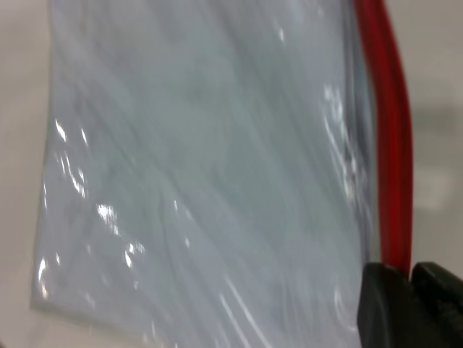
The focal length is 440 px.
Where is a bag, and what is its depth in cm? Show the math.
Position in the image: (202, 181)
Edges: (43, 174), (374, 174)
Size in the image = 374 - 43 = 331 px
Physical size ≈ 19.4 cm
Distance from the camera = focal length * physical size / size in the image = 440 * 19.4 / 331 = 25.8 cm
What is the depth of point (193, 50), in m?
0.244
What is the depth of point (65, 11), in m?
0.264
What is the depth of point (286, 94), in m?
0.231
